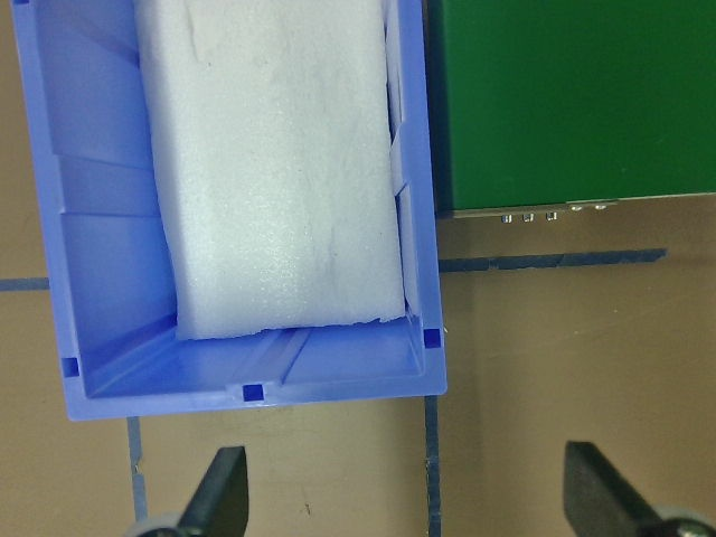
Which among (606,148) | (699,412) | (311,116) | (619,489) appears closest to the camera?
(619,489)

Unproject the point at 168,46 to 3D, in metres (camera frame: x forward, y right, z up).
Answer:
(0.365, -0.136, 0.158)

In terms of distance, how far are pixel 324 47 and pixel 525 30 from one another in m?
0.135

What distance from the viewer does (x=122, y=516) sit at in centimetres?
43.4

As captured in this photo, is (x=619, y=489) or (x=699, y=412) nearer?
(x=619, y=489)

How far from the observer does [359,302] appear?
1.248 ft

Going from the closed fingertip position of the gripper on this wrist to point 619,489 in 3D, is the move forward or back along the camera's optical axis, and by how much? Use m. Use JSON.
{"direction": "back", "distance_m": 0.044}

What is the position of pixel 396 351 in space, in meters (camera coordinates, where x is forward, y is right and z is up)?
(0.319, 0.022, -0.050)

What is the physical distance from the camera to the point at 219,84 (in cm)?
36.9

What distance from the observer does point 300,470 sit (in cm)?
42.7

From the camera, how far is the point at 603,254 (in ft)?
1.327

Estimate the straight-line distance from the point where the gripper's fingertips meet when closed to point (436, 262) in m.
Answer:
0.129

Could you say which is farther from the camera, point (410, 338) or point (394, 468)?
point (394, 468)

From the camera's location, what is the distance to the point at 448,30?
0.320m

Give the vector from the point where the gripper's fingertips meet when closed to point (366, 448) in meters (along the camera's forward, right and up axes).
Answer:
(0.263, -0.008, -0.088)

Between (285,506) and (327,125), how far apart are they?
0.307 m

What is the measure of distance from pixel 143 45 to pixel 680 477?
53.1 centimetres

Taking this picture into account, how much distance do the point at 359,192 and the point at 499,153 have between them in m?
0.101

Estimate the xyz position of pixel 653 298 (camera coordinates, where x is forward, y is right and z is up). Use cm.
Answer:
(40.7, 23.0, -2.2)

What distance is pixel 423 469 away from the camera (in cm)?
42.4

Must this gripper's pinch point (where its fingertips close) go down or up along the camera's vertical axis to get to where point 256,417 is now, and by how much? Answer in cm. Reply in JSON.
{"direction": "down", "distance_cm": 6.3}

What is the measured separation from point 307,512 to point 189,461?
0.348 feet

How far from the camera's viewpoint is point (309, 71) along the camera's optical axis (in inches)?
14.44

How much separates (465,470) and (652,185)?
0.845ft

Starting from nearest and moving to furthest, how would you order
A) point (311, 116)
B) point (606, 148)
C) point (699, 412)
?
point (606, 148)
point (311, 116)
point (699, 412)

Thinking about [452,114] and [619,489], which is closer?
[619,489]

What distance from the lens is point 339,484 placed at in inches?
16.82
